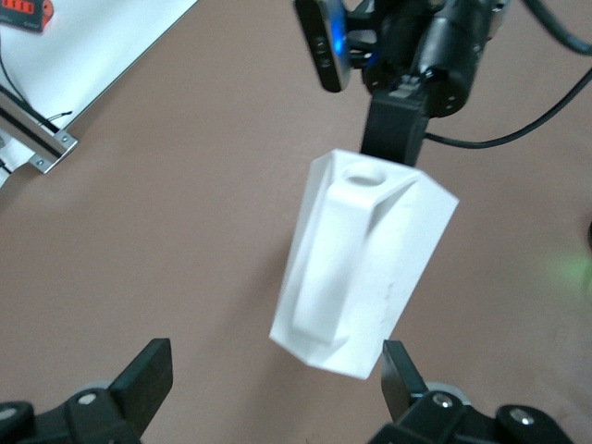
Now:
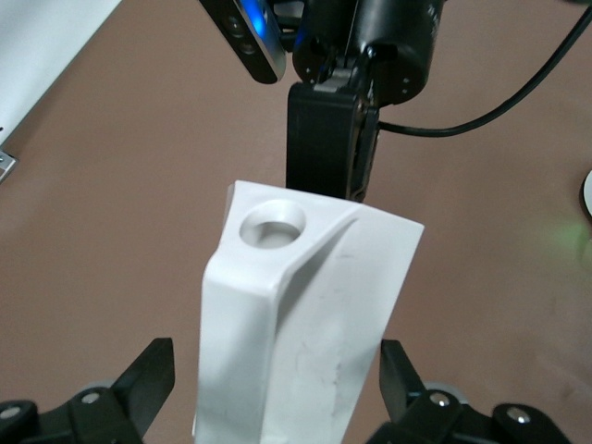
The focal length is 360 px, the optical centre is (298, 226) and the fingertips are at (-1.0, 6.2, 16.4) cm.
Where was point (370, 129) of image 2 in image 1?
[420, 133]
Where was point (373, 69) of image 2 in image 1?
[429, 87]
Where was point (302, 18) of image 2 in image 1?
[376, 44]
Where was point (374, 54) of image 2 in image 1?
[432, 75]
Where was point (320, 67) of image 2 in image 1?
[390, 81]
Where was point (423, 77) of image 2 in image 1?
[465, 97]
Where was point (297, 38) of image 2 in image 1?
[370, 58]
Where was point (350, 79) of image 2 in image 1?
[413, 91]
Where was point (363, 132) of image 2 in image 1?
[416, 133]
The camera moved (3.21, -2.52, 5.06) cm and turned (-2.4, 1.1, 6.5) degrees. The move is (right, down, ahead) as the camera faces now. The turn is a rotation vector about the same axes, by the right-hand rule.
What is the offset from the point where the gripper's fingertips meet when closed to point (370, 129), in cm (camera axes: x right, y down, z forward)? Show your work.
Same point in image 1: (420, 133)
Lens distortion: small
With the camera's turn undone = (420, 133) rotated by (2.4, -1.1, -6.5) degrees = (402, 104)
Parallax in x = 402 - 370 = 32 px
Pixels from centre = 402 - 298 = 104 px
Depth = (focal length * move right - pixels from centre * move ahead) / parallax = (360 * 3.21 - 104 * 5.06) / 32 = (1155.6 - 526.24) / 32 = 629.36 / 32 = 19.7 cm
Right of the camera = (x - centre x) * depth / focal length = (370 - 298) * 19.7 / 360 = 3.9 cm
Down from the camera = (y - centre y) * depth / focal length = (129 - 226) * 19.7 / 360 = -5.3 cm
Offset = (right, down, depth) - fingertips = (3.9, -5.3, 19.7) - (-1.0, 6.2, 16.4) = (4.9, -11.5, 3.3) cm
Between the fingers? no
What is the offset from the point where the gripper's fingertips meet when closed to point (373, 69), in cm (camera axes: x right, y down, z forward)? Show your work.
Same point in image 1: (429, 87)
Lens distortion: small
With the camera's turn undone = (429, 87) rotated by (2.4, -1.1, -6.5) degrees = (406, 57)
Parallax in x = 406 - 373 = 33 px
Pixels from centre = 406 - 298 = 108 px
Depth = (focal length * move right - pixels from centre * move ahead) / parallax = (360 * 3.21 - 108 * 5.06) / 33 = (1155.6 - 546.48) / 33 = 609.12 / 33 = 18.5 cm
Right of the camera = (x - centre x) * depth / focal length = (373 - 298) * 18.5 / 360 = 3.9 cm
Down from the camera = (y - centre y) * depth / focal length = (69 - 226) * 18.5 / 360 = -8.1 cm
Offset = (right, down, depth) - fingertips = (3.9, -8.1, 18.5) - (-1.0, 6.2, 16.4) = (4.9, -14.3, 2.1) cm
Between the fingers? no
